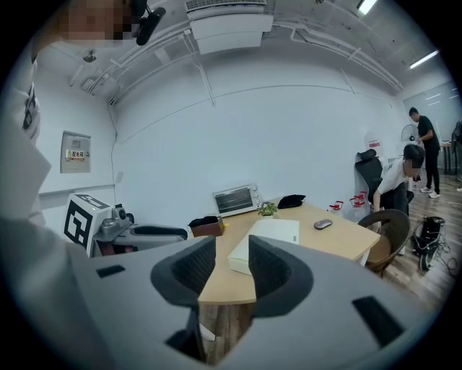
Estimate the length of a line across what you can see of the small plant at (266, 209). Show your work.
Real size ≈ 11.3 cm
Edges: (258, 209), (276, 209)
Size in pixels = 276 − 258 = 18 px
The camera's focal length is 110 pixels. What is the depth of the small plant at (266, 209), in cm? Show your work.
Distance = focal length × real size ÷ size in pixels = 110 × 11.3 ÷ 18 = 69.1 cm
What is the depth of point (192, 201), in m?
1.24
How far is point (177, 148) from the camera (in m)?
1.21
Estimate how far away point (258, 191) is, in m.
0.93
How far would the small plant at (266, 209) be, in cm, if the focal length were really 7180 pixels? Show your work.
Distance = focal length × real size ÷ size in pixels = 7180 × 11.3 ÷ 18 = 4507.4 cm
